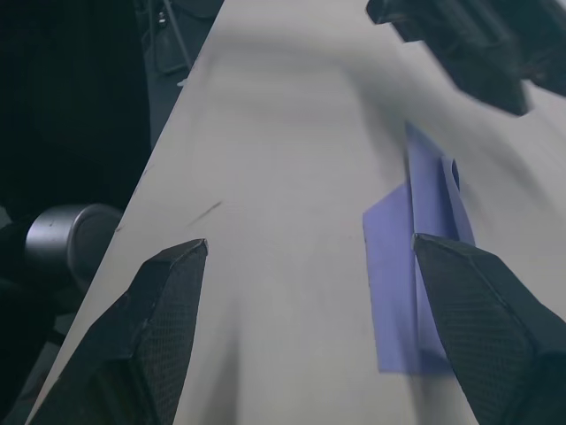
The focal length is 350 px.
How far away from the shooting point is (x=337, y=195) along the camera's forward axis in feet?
0.61

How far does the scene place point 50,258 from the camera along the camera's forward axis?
0.762 feet

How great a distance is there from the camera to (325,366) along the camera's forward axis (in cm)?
13.1

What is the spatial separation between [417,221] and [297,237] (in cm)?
6.1

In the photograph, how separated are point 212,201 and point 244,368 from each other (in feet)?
0.28

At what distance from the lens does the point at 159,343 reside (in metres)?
0.07

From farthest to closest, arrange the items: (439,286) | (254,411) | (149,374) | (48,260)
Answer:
(48,260)
(254,411)
(439,286)
(149,374)

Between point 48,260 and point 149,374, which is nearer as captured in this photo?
point 149,374

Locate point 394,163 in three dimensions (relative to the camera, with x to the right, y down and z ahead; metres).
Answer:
(0.066, -0.028, 0.205)

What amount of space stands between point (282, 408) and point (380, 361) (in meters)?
0.04

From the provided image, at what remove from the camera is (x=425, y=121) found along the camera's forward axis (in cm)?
23.3

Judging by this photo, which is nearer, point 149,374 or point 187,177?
point 149,374

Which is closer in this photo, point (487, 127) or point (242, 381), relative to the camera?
point (242, 381)

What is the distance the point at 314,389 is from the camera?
12.6 cm

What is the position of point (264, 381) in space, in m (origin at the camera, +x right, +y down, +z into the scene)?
(-0.007, 0.063, 0.127)

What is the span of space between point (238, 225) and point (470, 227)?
11.8 centimetres

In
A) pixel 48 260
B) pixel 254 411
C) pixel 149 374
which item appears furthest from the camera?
pixel 48 260

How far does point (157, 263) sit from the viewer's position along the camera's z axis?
7.7 centimetres

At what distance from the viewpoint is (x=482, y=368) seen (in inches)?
2.72

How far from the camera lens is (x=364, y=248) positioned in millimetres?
167

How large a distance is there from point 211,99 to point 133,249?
121mm

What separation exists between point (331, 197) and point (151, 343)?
13.8cm

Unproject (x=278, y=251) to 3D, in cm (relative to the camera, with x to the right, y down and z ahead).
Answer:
(-0.3, 1.9, 16.2)
